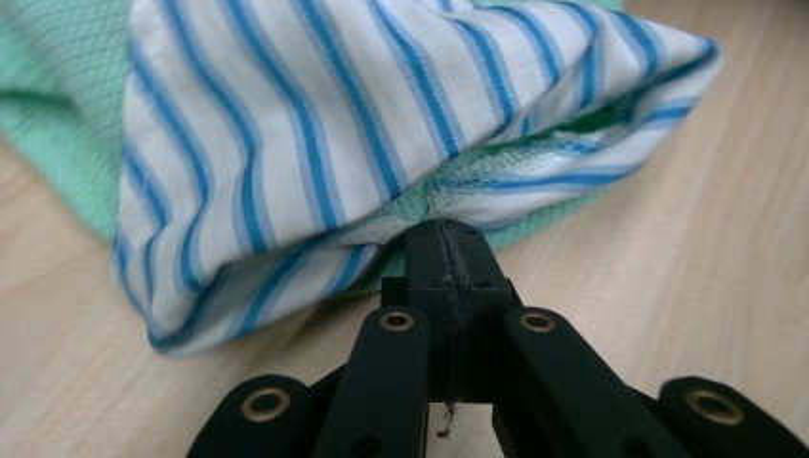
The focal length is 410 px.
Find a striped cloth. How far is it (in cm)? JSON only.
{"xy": [304, 102], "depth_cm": 8.6}
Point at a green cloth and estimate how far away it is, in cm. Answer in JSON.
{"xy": [41, 119], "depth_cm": 9.4}
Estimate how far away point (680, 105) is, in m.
0.10
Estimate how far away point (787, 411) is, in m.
0.11
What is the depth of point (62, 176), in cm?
10.4
